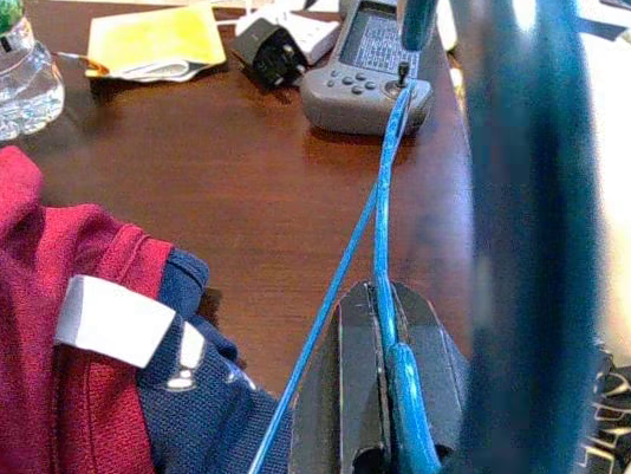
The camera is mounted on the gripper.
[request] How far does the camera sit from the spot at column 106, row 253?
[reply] 20.3 centimeters
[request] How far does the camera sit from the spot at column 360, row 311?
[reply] 8.7 centimeters
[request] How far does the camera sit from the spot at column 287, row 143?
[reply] 37.6 centimeters
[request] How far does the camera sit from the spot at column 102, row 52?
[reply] 45.7 centimeters
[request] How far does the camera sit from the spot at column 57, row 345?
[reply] 16.6 centimeters
